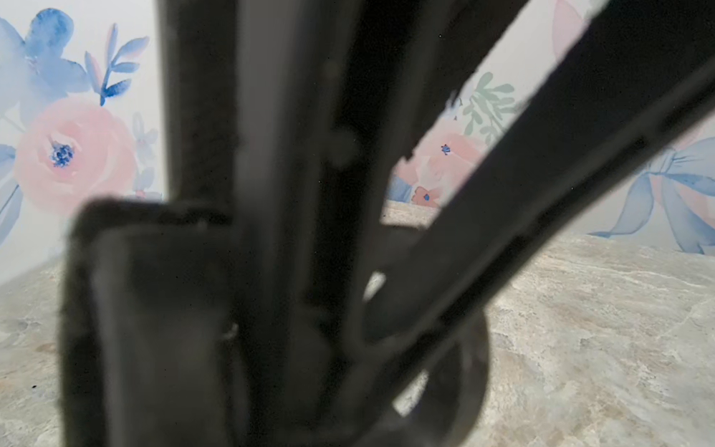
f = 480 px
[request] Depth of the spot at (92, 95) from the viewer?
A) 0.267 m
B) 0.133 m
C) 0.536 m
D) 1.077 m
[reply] C
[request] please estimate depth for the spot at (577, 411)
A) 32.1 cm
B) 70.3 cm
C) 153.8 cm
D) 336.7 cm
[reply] A
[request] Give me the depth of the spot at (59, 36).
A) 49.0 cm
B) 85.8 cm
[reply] A
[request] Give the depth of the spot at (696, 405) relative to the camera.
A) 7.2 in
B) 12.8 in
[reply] B
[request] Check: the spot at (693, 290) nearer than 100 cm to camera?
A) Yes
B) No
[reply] A
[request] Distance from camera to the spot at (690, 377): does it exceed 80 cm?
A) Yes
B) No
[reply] B
